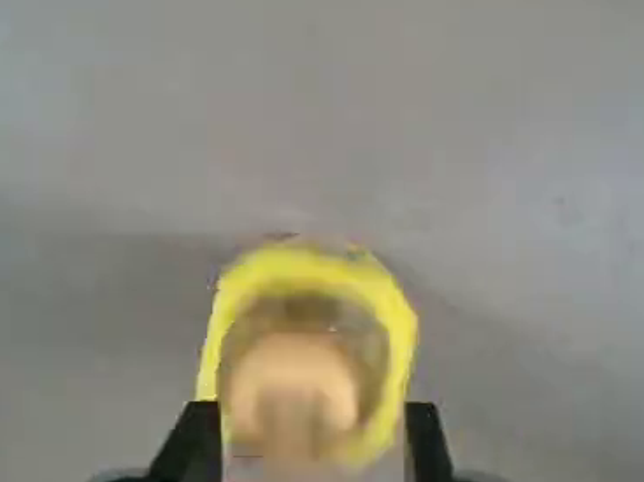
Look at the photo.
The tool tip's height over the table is 209 mm.
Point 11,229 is 0 mm above the table.
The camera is 365 mm above the table.
